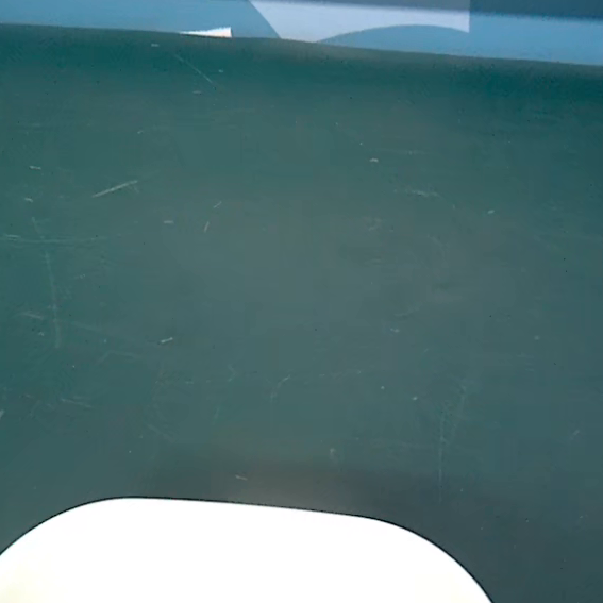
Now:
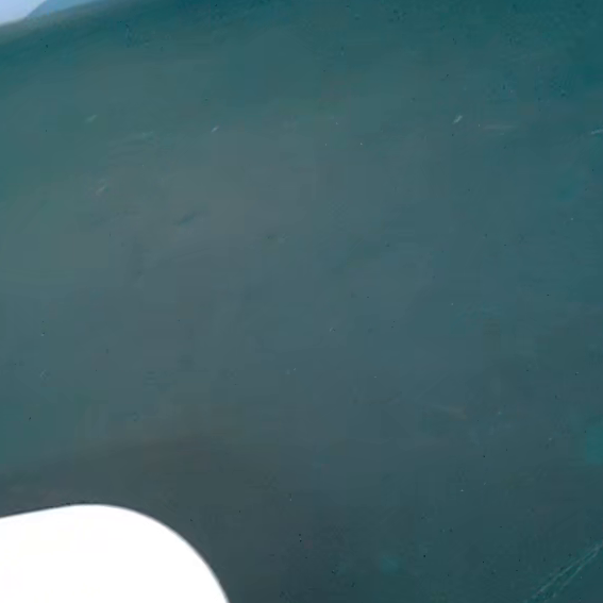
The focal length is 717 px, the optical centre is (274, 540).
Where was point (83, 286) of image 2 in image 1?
[340, 312]
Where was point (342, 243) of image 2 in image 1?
[597, 361]
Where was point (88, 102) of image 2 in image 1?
[373, 142]
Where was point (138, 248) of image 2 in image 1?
[399, 295]
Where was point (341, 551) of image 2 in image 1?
out of view
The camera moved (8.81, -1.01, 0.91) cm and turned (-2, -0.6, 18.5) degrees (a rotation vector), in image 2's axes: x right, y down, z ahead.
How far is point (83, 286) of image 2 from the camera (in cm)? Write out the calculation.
In image 1: (340, 312)
Lens distortion: small, but non-square pixels can throw off triangulation
Depth by eye ≈ 33.4 cm
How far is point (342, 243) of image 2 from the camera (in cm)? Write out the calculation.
In image 1: (597, 361)
Lens distortion: small, but non-square pixels can throw off triangulation
Depth by eye ≈ 31.6 cm
